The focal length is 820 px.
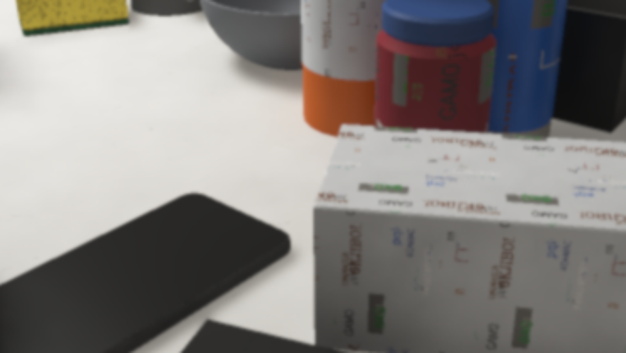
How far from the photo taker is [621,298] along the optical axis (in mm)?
306

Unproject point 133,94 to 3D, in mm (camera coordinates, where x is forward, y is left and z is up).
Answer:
(589, 128, 58)

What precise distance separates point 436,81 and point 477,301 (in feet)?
0.479

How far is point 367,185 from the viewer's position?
32.5 centimetres

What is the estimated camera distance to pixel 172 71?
63.1 cm

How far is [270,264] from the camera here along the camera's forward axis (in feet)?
1.290

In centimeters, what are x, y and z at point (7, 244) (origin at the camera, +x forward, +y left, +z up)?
(41.5, 15.3, -3.4)

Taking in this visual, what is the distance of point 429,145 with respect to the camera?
0.356 m

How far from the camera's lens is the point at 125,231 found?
41.0cm

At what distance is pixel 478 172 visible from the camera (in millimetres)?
334

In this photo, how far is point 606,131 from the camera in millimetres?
525
